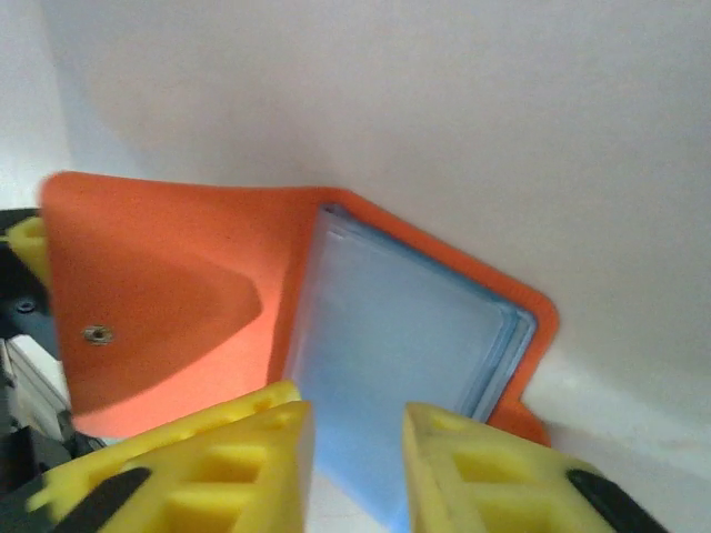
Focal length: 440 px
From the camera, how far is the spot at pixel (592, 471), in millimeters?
65
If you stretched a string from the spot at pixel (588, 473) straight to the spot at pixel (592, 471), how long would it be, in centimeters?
0.2
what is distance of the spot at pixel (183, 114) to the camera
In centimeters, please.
18.0
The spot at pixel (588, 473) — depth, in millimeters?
64
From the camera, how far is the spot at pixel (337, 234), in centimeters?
13.7
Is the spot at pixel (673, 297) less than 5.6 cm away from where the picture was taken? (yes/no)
no
